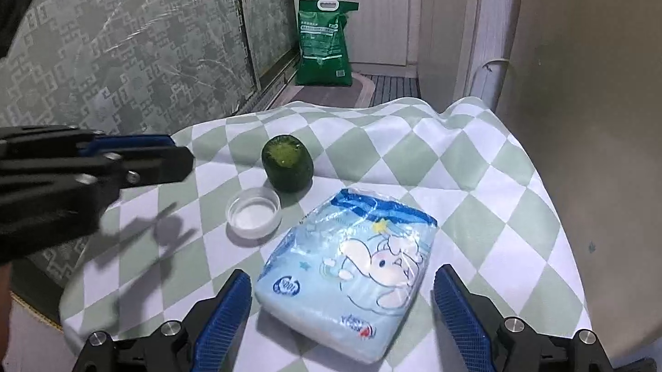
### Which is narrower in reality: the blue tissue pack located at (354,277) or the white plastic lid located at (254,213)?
the white plastic lid

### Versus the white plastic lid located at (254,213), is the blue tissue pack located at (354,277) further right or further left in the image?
right

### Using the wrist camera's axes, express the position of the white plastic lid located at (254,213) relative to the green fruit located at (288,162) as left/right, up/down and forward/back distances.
2 centimetres to the left, then 3 centimetres down, then 0 centimetres forward

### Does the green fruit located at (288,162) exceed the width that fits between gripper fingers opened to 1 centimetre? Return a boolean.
true

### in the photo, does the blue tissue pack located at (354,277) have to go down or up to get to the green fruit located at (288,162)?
up

